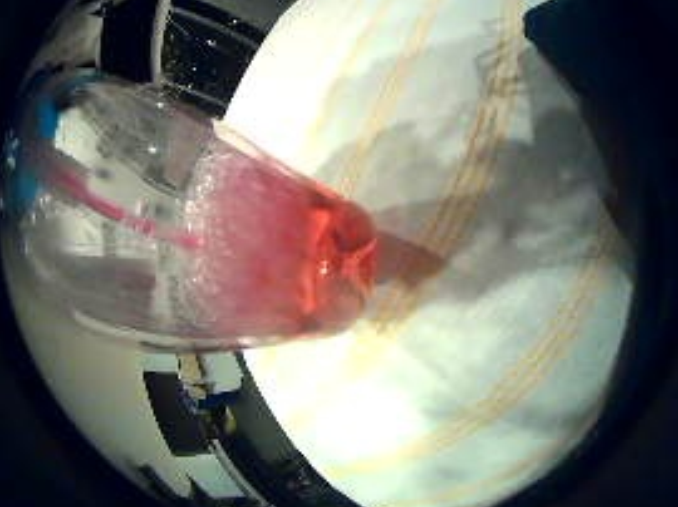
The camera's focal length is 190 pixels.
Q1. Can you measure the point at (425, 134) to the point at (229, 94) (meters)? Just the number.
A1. 3.443

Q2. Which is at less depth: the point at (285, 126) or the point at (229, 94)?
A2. point at (285, 126)

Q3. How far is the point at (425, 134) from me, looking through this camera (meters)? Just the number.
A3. 0.073

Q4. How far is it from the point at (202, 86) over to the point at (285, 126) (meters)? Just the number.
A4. 3.244

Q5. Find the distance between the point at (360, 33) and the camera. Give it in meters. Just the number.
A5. 0.102

